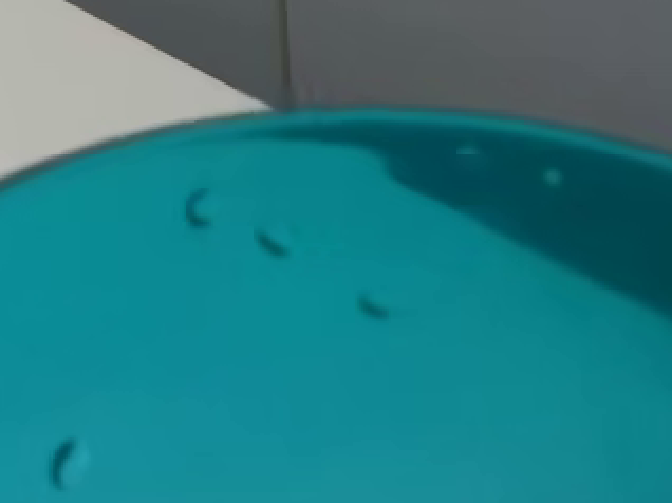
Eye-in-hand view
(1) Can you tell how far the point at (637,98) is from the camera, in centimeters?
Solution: 46.5 centimeters
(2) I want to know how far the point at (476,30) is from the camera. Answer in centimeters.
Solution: 48.8 centimeters
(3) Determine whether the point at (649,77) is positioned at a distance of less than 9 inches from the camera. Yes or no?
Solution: no
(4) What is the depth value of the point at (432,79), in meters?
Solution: 0.514 meters
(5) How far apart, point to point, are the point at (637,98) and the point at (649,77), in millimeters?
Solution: 11 millimeters
